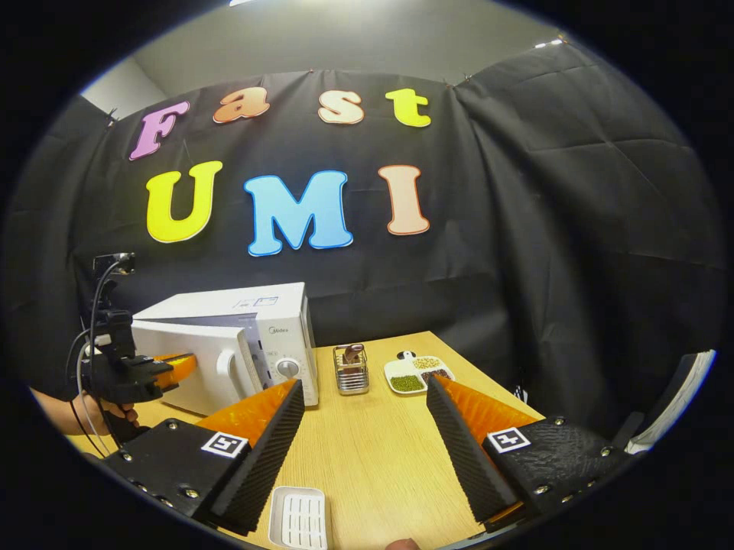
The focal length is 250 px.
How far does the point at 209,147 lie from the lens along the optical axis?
2.123 feet

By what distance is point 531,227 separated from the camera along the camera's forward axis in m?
0.68

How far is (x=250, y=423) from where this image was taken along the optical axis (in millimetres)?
84

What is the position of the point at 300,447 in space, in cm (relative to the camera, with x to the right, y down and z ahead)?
(-11.0, 32.9, 30.7)

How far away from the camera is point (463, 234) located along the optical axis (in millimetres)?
866

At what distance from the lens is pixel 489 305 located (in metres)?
0.86

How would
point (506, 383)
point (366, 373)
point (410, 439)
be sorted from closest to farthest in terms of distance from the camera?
point (410, 439)
point (366, 373)
point (506, 383)

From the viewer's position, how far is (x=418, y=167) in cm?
84.0

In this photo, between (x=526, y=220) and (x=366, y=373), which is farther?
(x=526, y=220)

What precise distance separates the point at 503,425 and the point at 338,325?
743 mm

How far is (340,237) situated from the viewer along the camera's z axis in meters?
0.79

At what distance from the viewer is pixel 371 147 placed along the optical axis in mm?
799

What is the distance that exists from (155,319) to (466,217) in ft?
3.33

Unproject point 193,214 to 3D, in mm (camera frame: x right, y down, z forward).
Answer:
(-579, -236, 655)

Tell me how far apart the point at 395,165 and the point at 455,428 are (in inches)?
35.95

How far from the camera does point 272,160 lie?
71.7cm

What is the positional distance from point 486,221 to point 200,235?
103.4 centimetres

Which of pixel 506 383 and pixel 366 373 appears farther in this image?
pixel 506 383

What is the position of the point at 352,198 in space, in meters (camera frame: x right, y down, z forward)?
(-0.047, -0.291, 0.792)

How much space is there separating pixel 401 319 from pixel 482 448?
78.6cm

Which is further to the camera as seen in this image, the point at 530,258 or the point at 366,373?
the point at 530,258

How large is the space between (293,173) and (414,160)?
1.486 feet

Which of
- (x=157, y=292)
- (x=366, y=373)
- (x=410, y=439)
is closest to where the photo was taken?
(x=410, y=439)
